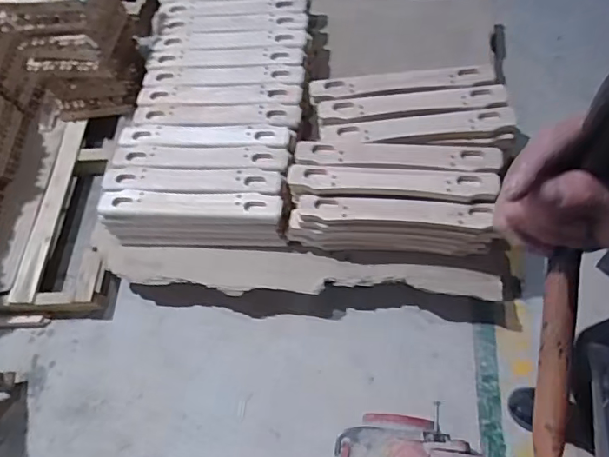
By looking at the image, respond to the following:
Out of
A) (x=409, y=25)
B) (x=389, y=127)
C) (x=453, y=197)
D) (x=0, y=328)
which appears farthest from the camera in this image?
(x=409, y=25)

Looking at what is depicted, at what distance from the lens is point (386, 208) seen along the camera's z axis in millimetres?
1202

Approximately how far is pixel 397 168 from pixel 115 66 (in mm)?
950

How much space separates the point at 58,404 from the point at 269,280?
0.678 metres

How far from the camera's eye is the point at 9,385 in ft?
4.500

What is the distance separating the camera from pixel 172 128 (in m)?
1.425

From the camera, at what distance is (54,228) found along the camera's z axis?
1543 mm

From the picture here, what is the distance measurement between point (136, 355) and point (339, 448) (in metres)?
0.655

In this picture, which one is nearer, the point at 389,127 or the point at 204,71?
the point at 389,127

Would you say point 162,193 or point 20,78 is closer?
point 162,193

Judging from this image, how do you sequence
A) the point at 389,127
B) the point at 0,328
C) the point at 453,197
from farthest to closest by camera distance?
1. the point at 0,328
2. the point at 389,127
3. the point at 453,197

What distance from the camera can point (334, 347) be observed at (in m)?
1.353

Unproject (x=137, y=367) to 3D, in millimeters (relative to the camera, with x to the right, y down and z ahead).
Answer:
(-458, 383, 1388)

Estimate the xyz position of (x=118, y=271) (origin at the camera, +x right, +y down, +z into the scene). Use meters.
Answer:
(-0.511, 0.118, 1.389)

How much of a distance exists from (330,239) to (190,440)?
0.624 m

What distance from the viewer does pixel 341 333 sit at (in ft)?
4.505

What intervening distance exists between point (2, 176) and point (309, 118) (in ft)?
3.180

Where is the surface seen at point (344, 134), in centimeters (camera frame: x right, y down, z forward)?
(10.5, -24.8, 132.1)

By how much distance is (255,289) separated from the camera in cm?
132.3

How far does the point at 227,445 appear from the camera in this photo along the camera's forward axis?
1.268 meters

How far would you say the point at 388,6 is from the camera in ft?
5.444

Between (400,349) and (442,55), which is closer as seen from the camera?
(400,349)

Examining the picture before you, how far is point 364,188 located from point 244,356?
22.33 inches
